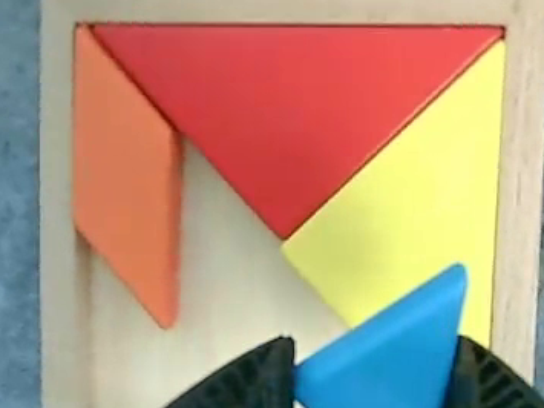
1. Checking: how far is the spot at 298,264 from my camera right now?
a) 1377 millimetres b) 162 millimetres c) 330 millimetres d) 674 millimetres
b
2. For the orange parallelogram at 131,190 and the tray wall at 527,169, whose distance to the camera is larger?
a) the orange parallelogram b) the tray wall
a
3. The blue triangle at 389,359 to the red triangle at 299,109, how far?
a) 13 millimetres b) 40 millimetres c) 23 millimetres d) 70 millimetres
d
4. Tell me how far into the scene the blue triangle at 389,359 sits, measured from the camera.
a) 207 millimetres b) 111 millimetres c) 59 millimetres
b
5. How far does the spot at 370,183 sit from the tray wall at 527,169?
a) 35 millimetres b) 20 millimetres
a
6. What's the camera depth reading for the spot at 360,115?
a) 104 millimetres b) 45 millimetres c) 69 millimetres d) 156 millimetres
d
